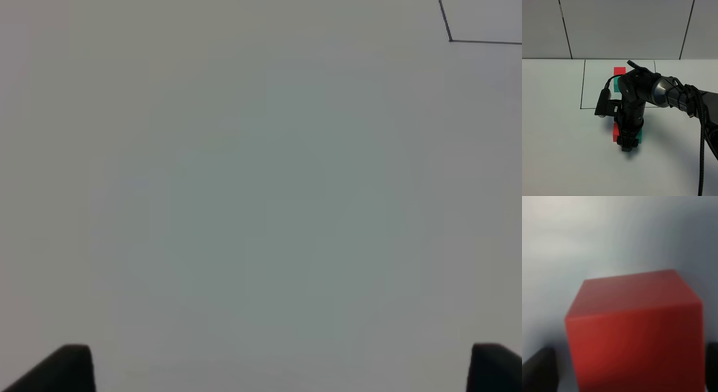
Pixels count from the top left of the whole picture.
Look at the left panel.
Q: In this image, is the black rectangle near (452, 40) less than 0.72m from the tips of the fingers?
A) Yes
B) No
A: A) Yes
